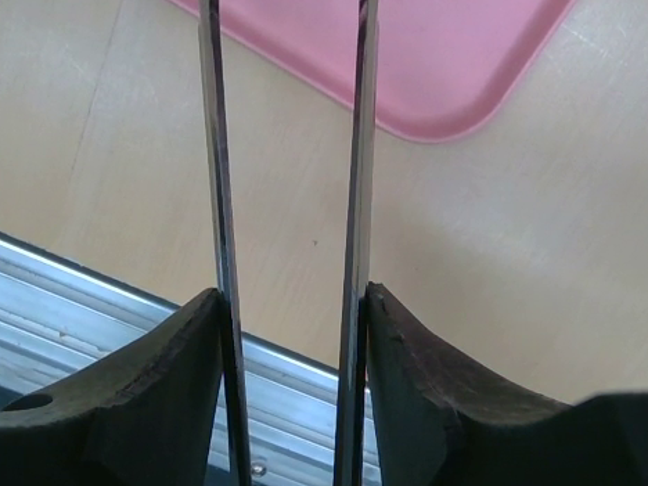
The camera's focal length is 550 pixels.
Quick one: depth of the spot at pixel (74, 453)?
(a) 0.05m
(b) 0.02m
a
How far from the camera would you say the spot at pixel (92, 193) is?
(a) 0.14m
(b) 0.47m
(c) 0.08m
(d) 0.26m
d
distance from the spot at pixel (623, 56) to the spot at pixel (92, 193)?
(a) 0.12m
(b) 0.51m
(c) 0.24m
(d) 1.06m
c
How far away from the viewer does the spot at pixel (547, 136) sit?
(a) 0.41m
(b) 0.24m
b
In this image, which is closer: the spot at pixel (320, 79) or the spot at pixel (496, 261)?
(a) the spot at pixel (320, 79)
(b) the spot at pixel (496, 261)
a
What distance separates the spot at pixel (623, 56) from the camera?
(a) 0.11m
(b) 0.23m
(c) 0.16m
b
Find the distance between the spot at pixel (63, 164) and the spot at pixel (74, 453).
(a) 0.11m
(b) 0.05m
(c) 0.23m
c
